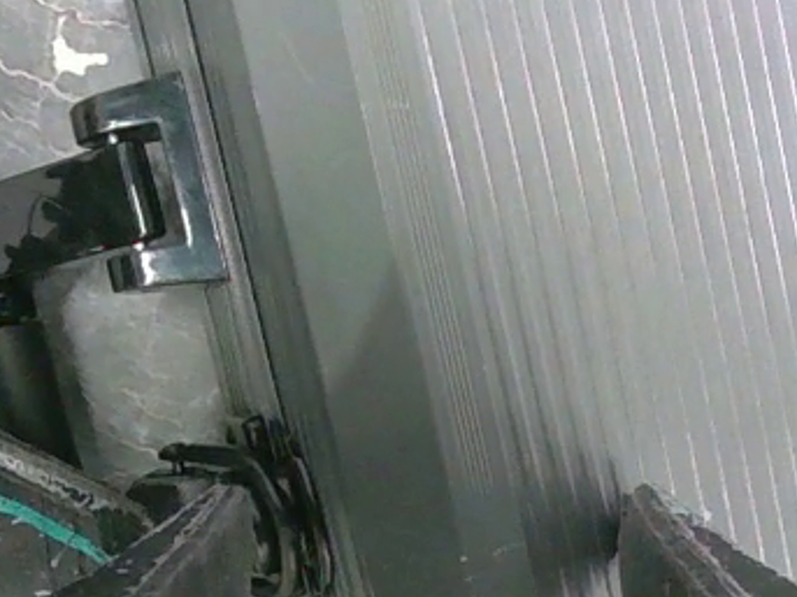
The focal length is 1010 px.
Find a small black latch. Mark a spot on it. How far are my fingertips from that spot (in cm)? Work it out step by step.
Where the fingertips would meet: pixel (432, 505), depth ≈ 15.0 cm
Small black latch: pixel (261, 463), depth ≈ 17.0 cm
Forward = object depth - fingertip depth = 17.0 - 15.0 = 2.0 cm
Right of the fingertips ≈ -2.9 cm
Down from the fingertips ≈ -0.5 cm
Total distance = sqrt(forward^2 + right^2 + down^2) = sqrt(2.0^2 + (-2.9)^2 + (-0.5)^2) = 3.6 cm
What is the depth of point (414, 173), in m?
0.14
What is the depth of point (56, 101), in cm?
21.1
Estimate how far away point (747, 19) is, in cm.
15.9
